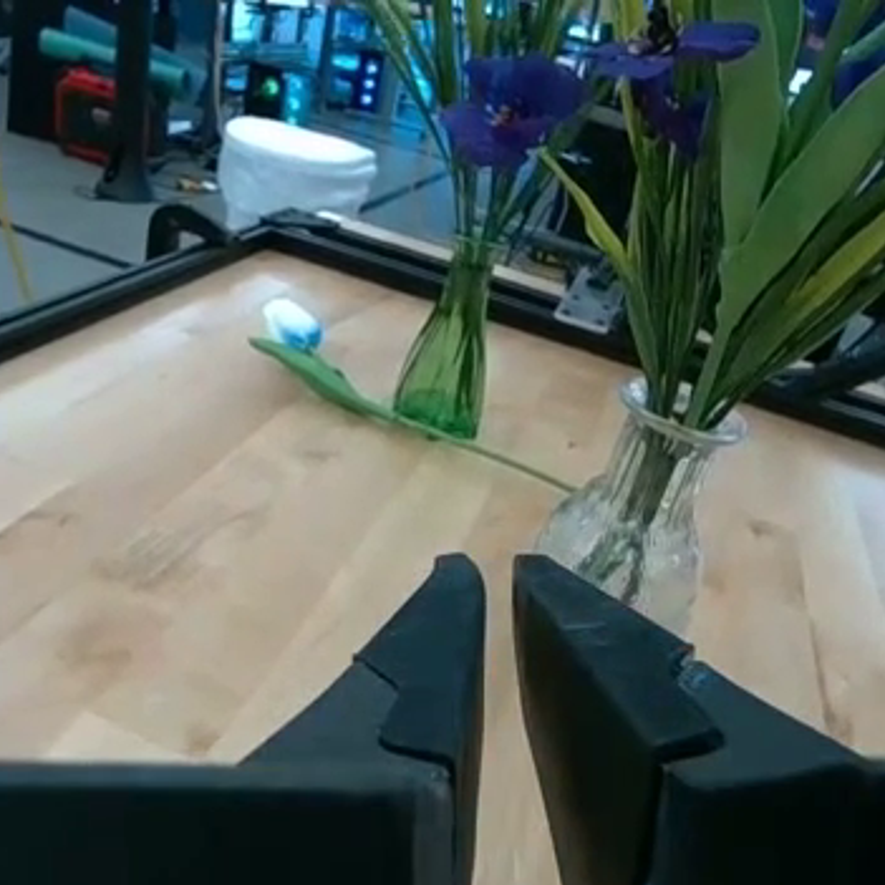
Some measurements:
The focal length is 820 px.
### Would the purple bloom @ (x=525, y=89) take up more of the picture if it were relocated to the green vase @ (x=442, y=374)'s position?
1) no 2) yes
1

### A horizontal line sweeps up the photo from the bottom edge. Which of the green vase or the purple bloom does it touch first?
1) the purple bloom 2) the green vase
2

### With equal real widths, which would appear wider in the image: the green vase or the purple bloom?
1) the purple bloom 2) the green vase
1

